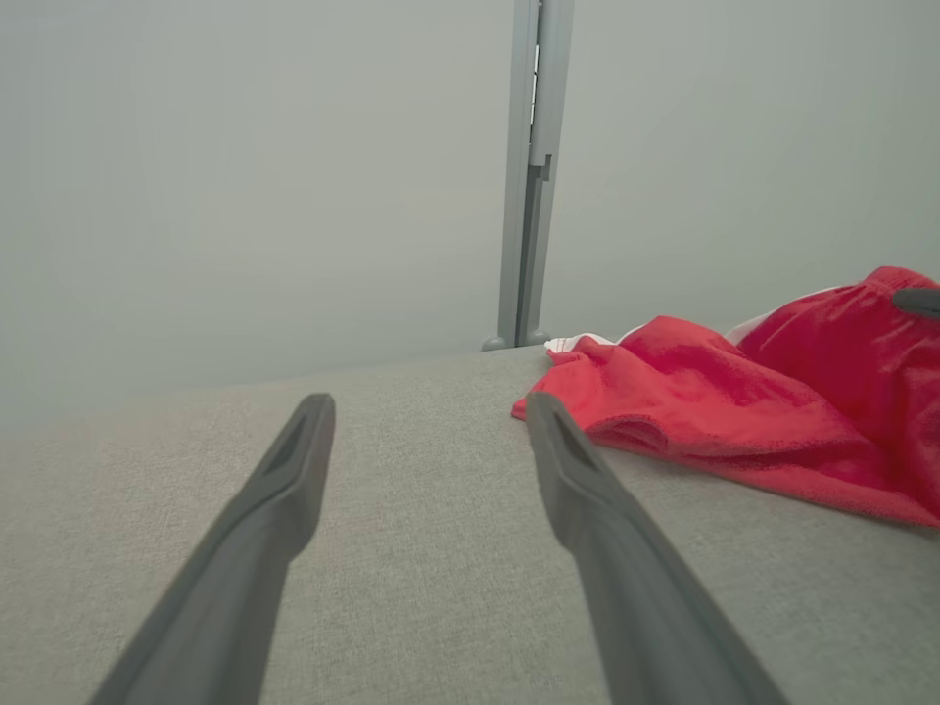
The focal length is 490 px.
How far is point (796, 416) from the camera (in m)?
0.26
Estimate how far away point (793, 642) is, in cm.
17.9
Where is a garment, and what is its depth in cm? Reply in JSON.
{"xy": [875, 409], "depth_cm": 23.9}
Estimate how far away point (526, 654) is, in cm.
18.0
